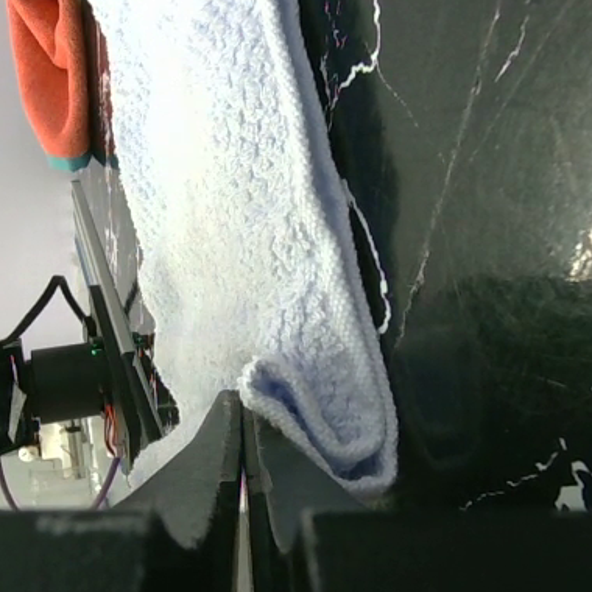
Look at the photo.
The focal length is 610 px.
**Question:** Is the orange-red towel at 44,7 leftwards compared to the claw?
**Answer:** Yes.

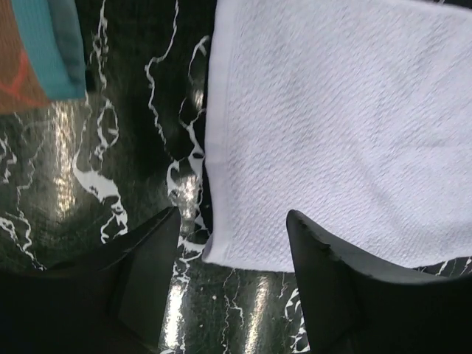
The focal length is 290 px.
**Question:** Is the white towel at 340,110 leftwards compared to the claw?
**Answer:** No.

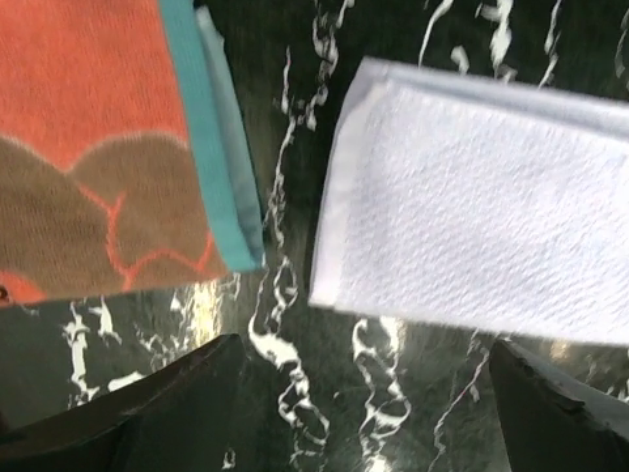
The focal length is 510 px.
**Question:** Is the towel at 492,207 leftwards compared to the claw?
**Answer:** No.

